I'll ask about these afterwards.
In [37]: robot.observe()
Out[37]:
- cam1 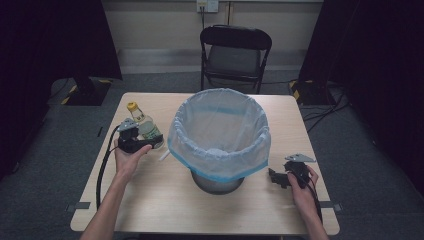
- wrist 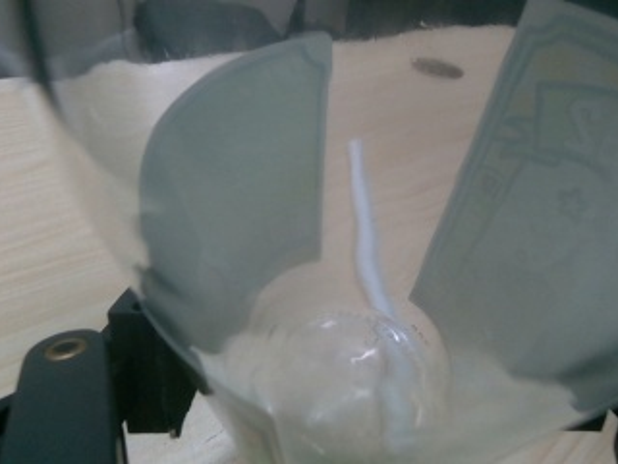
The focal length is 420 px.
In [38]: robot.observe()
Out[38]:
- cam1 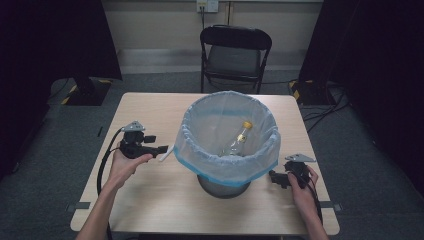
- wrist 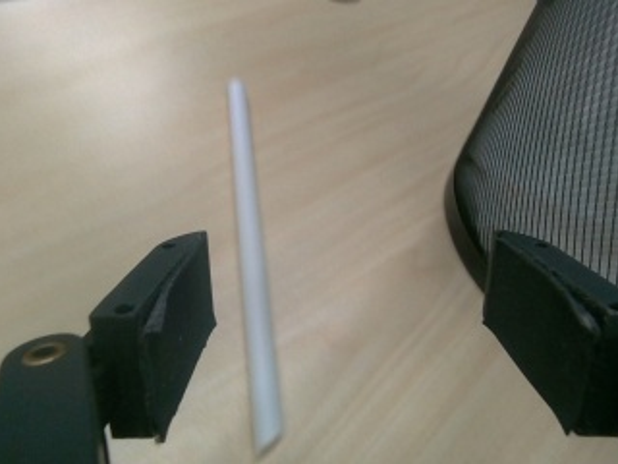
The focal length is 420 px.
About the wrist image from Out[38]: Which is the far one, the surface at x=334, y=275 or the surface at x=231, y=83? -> Farther: the surface at x=231, y=83
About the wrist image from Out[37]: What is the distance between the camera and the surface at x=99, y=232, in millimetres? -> Its depth is about 222 mm.
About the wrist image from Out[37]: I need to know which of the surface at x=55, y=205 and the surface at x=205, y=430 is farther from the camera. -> The surface at x=55, y=205 is the farther one.
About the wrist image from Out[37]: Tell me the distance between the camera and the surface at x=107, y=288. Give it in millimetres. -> Close to 196 mm.
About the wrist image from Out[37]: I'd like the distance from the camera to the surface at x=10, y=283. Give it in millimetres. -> 191 mm.
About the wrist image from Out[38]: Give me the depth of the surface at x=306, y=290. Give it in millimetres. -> It's roughly 218 mm from the lens.
